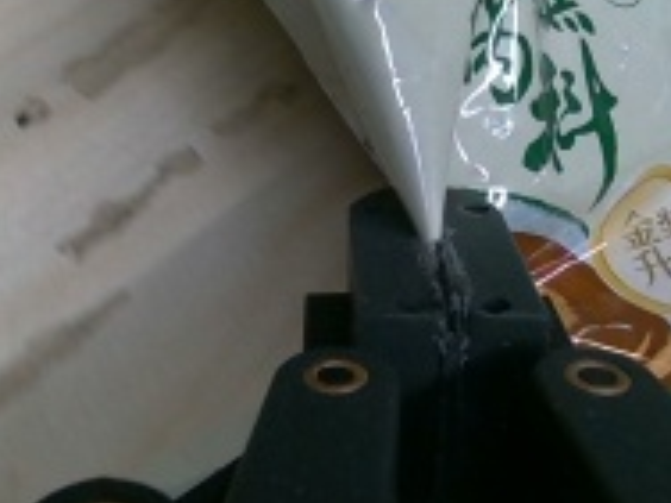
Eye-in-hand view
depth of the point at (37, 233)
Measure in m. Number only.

0.132

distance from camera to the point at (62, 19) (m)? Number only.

0.142

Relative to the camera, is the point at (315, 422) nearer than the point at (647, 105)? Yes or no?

yes

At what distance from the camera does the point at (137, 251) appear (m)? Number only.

0.134

